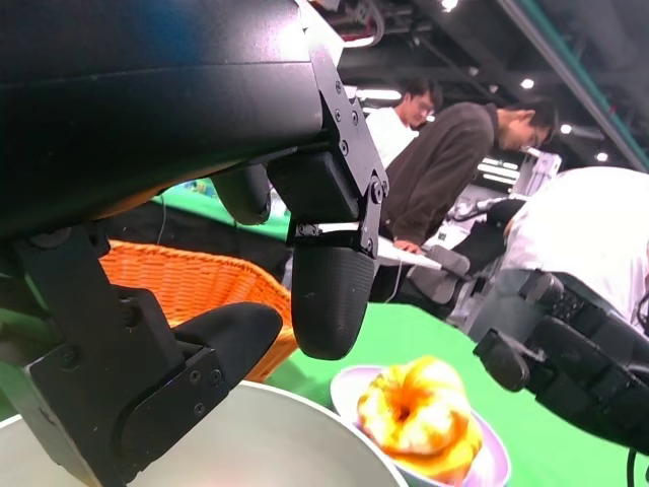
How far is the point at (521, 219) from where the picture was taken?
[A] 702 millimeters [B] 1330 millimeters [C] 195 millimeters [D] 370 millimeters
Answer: B
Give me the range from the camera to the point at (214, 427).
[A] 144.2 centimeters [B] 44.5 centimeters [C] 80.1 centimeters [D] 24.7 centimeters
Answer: D
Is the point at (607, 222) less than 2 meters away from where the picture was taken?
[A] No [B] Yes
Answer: B
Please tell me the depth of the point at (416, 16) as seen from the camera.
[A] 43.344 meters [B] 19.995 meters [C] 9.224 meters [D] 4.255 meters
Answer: D
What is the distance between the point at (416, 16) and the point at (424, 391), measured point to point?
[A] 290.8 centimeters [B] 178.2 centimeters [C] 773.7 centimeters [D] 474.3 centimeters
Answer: D
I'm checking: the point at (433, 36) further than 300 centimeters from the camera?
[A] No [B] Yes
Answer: B
